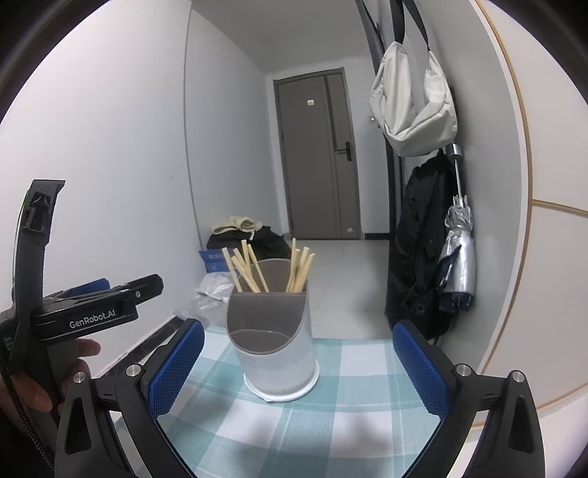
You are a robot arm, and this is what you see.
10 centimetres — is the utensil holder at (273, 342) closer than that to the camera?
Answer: no
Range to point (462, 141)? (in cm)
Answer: 35.0 centimetres
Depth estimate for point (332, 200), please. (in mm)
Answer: 2510 millimetres
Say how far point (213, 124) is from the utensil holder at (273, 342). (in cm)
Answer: 171.2 centimetres
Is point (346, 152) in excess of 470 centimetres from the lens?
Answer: no
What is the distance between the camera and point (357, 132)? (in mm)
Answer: 2139 millimetres
